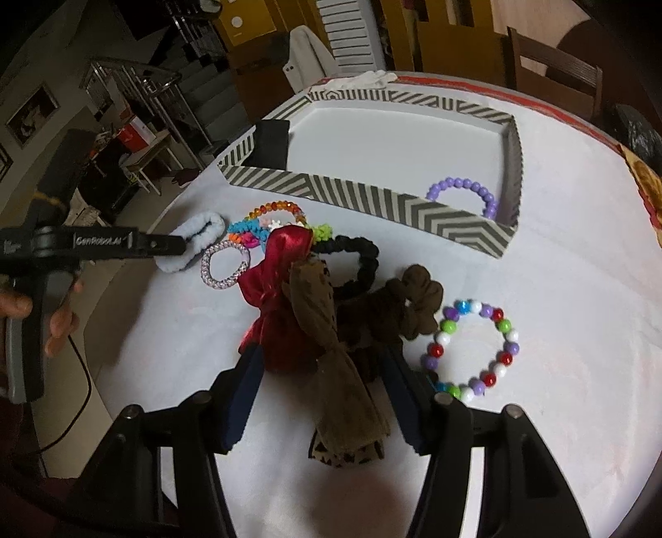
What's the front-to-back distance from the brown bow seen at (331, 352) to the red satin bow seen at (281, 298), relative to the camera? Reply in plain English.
Just about 35 mm.

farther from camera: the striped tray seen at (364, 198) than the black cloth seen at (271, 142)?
Nope

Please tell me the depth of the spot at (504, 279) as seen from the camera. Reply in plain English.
Around 153 mm.

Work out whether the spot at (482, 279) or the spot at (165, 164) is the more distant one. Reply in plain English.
That's the spot at (165, 164).

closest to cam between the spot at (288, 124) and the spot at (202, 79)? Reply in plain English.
Pretty sure it's the spot at (288, 124).

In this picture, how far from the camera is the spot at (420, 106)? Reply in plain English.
Roughly 274 mm.

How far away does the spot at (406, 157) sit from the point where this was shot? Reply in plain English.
I'd say 243 mm.

